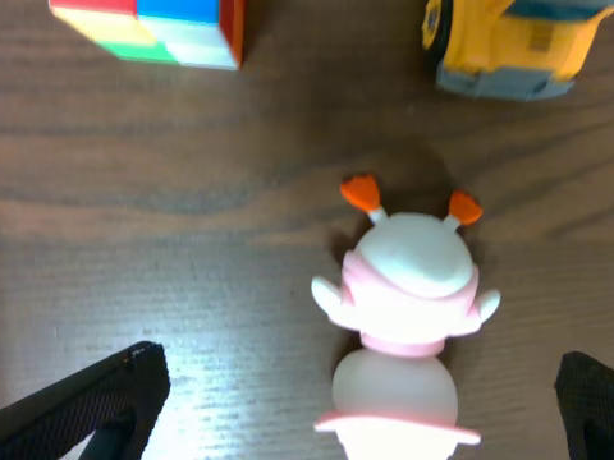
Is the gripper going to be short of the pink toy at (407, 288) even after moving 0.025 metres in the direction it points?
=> yep
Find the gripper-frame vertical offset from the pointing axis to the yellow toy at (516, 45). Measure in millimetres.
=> up by 69 millimetres
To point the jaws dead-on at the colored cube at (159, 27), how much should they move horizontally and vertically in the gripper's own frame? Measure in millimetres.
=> left by 64 millimetres / up by 75 millimetres
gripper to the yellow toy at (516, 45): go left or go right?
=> right
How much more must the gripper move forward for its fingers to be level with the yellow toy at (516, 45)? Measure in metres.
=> approx. 0.089 metres
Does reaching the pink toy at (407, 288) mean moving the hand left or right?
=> right
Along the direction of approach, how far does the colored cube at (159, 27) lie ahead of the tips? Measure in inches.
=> approx. 3.0 inches
